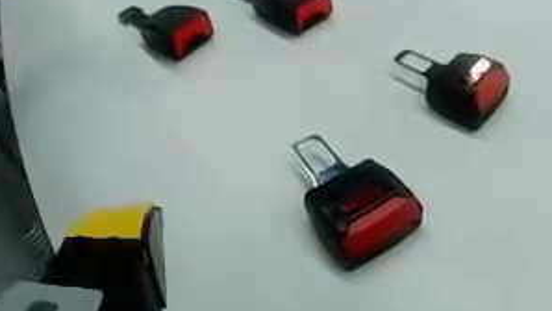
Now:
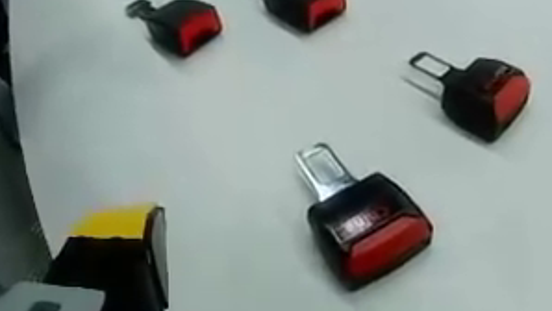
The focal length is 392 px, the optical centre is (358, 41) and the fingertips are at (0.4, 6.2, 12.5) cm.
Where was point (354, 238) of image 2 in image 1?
[349, 218]
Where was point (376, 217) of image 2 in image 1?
[370, 198]
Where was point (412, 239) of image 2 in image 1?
[404, 219]
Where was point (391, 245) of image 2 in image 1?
[385, 224]
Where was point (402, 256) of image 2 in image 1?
[396, 235]
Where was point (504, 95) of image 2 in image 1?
[485, 86]
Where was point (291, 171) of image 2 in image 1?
[286, 162]
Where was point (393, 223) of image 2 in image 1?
[386, 203]
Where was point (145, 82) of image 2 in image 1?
[140, 86]
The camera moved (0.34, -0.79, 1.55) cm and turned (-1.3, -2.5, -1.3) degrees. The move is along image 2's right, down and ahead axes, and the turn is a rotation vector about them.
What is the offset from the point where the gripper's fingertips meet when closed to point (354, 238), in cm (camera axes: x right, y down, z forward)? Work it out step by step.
Match in image 1: (349, 218)
Lens distortion: too large to triangulate
Depth by eye ≈ 16.7 cm
Right of the camera ≈ -0.2 cm
Down from the camera ≈ 9.2 cm
Offset = (right, down, depth) − fingertips = (-0.2, 9.2, 16.7) − (0.4, 6.2, 12.5) = (-0.6, 3.0, 4.2) cm
Between the fingers? no
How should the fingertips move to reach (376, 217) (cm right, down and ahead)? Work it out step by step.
Match in image 1: (370, 198)
Lens distortion: too large to triangulate
Depth by eye ≈ 17.6 cm
Right of the camera ≈ 0.9 cm
Down from the camera ≈ 8.5 cm
Offset = (right, down, depth) − fingertips = (0.9, 8.5, 17.6) − (0.4, 6.2, 12.5) = (0.5, 2.3, 5.1) cm
Between the fingers? no
